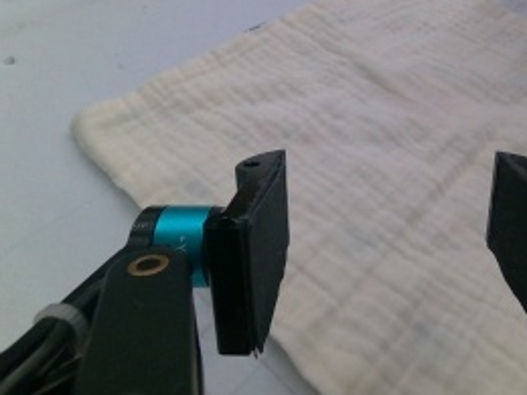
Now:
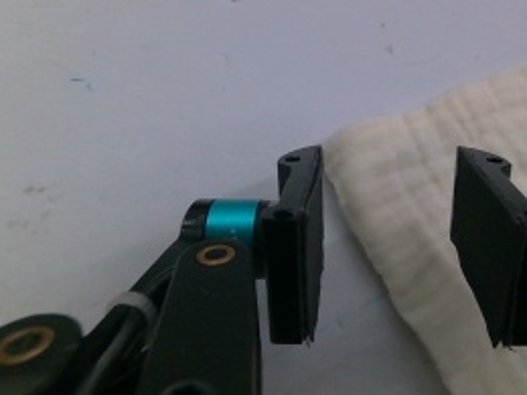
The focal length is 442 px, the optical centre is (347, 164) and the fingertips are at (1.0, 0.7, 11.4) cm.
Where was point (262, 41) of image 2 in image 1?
[33, 82]
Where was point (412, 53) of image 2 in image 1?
[135, 65]
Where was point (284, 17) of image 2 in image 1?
[48, 65]
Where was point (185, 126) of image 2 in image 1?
out of view
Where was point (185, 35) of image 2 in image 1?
out of view
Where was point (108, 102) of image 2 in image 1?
out of view
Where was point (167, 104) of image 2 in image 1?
out of view
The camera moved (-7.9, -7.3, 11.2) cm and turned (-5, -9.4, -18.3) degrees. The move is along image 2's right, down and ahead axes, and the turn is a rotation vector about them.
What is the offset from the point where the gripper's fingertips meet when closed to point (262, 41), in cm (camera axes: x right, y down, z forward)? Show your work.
Match in image 1: (33, 82)
Lens distortion: small
Without the rotation = (33, 82) rotated by (5, 9.4, 18.3) degrees = (167, -27)
Parallax in x = 167 − 262 = -95 px
Pixels from centre = 167 − 347 = -180 px
Depth = (focal length × move right − pixels from centre × move ahead) / parallax = (442 × (-7.9) − (-180) × 11.2) / (-95) = (-3491.8 − (-2016)) / (-95) = -1475.8 / (-95) = 15.5 cm
Right of the camera = (x − centre x) × depth / focal length = (262 − 347) × 15.5 / 442 = -3.0 cm
Down from the camera = (y − centre y) × depth / focal length = (41 − 164) × 15.5 / 442 = -4.3 cm
Offset = (right, down, depth) − fingertips = (-3.0, -4.3, 15.5) − (1.0, 0.7, 11.4) = (-4.0, -5.0, 4.1) cm
Between the fingers? no
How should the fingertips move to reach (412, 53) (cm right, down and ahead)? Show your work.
Match in image 1: (135, 65)
Lens distortion: small
Without the rotation = (135, 65) rotated by (5, 9.4, 18.3) degrees = (258, -18)
Parallax in x = 258 − 412 = -154 px
Pixels from centre = 258 − 347 = -89 px
Depth = (focal length × move right − pixels from centre × move ahead) / parallax = (442 × (-7.9) − (-89) × 11.2) / (-154) = (-3491.8 − (-996.8)) / (-154) = -2495 / (-154) = 16.2 cm
Right of the camera = (x − centre x) × depth / focal length = (412 − 347) × 16.2 / 442 = 2.4 cm
Down from the camera = (y − centre y) × depth / focal length = (53 − 164) × 16.2 / 442 = -4.1 cm
Offset = (right, down, depth) − fingertips = (2.4, -4.1, 16.2) − (1.0, 0.7, 11.4) = (1.4, -4.8, 4.8) cm
Between the fingers? no
